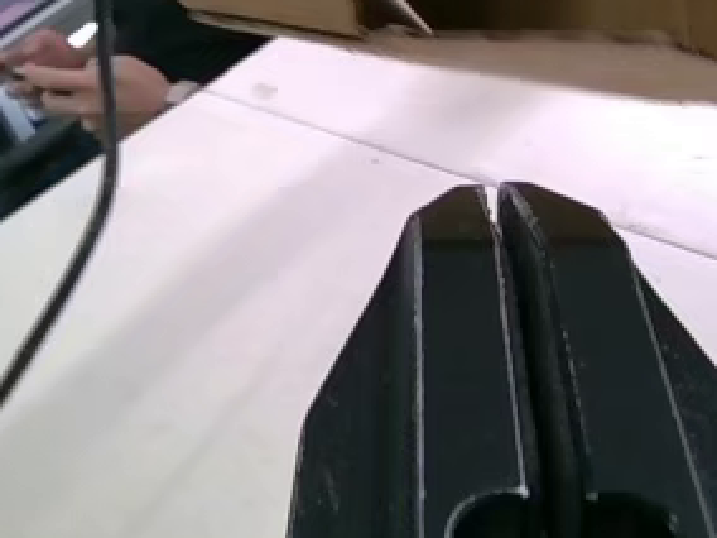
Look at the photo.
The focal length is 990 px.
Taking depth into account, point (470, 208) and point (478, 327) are 0.020 metres apart.
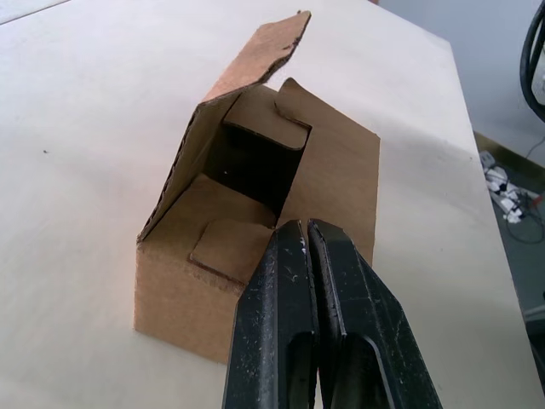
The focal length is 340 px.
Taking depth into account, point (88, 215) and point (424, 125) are 0.309 metres apart.
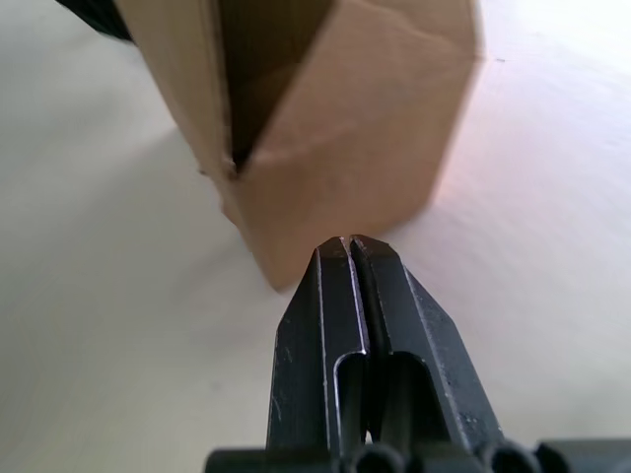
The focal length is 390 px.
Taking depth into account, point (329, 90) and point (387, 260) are 0.039 metres apart.
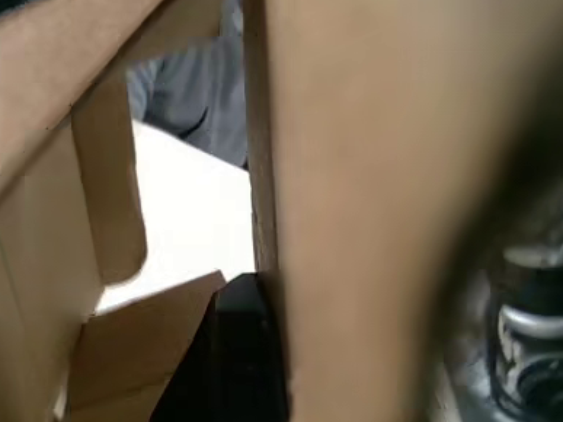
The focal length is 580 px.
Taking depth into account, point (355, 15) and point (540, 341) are 0.363 metres apart.
